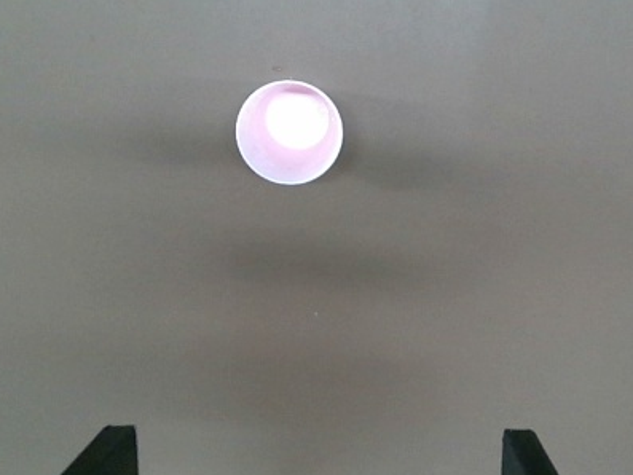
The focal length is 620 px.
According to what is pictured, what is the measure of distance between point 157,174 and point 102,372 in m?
0.205

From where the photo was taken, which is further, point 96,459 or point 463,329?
point 463,329

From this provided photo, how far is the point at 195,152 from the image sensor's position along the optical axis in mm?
536

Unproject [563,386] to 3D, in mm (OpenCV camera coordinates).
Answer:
(244, 147, 598)

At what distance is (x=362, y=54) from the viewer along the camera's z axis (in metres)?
0.503

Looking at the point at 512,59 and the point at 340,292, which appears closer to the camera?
the point at 512,59

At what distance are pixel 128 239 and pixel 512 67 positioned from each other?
366 mm

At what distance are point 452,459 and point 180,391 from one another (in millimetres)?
280

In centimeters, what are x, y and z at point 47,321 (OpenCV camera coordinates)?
(-24.8, 7.7, 59.3)

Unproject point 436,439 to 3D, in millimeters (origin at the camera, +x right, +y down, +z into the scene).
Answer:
(121, 202, 623)

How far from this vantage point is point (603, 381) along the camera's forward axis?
23.42 inches

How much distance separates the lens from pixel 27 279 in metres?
0.580

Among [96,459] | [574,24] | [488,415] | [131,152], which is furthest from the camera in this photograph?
[488,415]

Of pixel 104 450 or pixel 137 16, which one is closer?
pixel 104 450

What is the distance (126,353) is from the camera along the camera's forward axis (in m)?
0.602

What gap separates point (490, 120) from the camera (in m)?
0.515

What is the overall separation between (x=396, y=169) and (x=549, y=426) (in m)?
0.310

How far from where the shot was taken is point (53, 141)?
1.761 ft

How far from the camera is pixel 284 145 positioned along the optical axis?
0.482m

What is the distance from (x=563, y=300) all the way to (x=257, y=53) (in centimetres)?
35.6

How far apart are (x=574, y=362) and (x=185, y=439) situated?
1.281ft

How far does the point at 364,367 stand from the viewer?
59.8 cm

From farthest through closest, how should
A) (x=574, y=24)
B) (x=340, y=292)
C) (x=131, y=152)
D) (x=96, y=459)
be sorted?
(x=340, y=292) → (x=131, y=152) → (x=574, y=24) → (x=96, y=459)
